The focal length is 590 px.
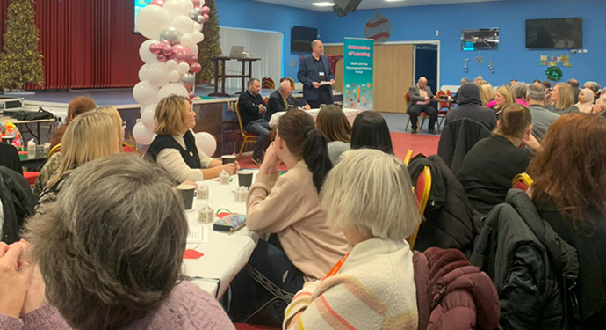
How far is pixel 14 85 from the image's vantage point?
1066cm

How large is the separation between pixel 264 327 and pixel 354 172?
0.90 m

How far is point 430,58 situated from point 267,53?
5.16m

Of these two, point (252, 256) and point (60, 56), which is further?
point (60, 56)

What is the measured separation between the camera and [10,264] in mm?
1093

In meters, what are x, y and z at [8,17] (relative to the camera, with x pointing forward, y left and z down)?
(10.61, 5.32, -2.66)

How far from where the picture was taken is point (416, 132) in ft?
42.1

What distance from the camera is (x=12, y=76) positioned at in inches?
408

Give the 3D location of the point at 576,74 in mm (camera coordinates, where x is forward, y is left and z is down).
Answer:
(14753, -6899, -2281)

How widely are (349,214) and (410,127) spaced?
1275 cm

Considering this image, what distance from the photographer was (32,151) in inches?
184

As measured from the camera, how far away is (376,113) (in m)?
3.70

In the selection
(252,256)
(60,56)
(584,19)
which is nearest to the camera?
(252,256)

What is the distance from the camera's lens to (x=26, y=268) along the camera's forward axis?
1085mm

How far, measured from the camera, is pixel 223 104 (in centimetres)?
906

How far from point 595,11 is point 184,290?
15591 millimetres

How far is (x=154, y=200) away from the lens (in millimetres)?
946

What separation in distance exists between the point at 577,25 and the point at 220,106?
10033mm

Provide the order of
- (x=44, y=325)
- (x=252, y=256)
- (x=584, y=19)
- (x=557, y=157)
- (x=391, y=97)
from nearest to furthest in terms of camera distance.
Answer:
(x=44, y=325), (x=557, y=157), (x=252, y=256), (x=584, y=19), (x=391, y=97)

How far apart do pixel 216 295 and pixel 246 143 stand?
749cm

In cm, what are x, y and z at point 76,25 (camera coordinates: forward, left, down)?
(1206, 464, -285)

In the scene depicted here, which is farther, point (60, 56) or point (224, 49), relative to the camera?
point (224, 49)

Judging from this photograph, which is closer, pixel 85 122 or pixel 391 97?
pixel 85 122
